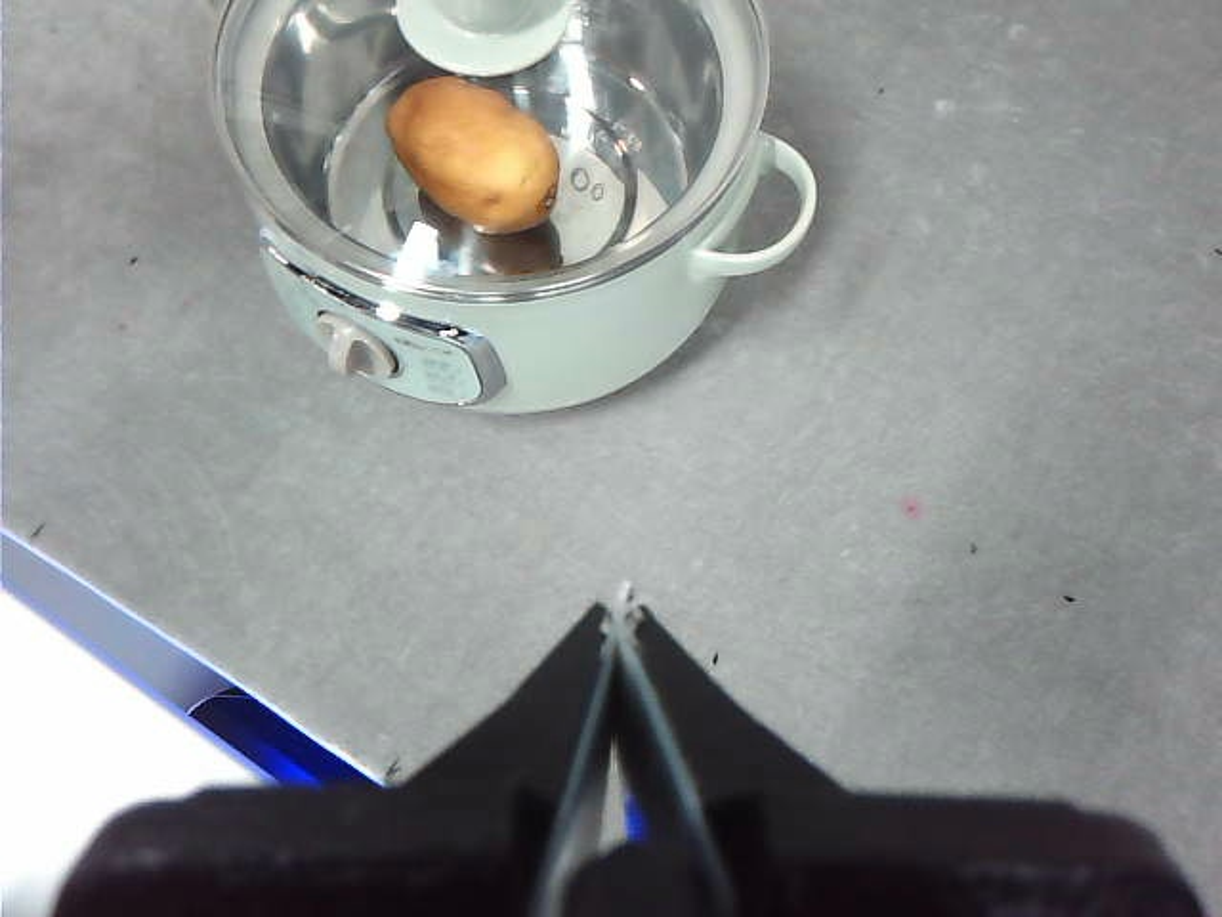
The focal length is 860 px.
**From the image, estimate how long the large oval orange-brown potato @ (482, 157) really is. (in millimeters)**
89 millimeters.

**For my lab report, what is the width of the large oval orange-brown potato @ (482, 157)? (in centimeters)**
5.8 centimeters.

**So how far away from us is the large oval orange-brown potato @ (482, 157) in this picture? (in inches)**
15.5 inches.

